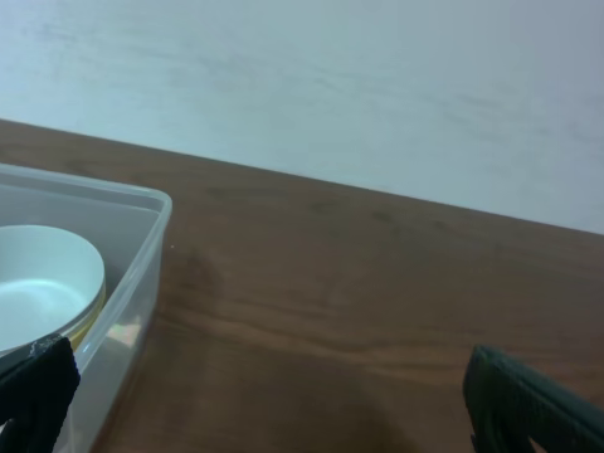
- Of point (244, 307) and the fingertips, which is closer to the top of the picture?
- Point (244, 307).
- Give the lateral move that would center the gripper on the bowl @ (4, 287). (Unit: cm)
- Left: 19 centimetres.
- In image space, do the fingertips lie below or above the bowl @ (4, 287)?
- Below.
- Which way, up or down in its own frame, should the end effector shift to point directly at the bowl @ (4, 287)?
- Down.
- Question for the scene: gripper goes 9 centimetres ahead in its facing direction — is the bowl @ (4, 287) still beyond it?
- Yes.
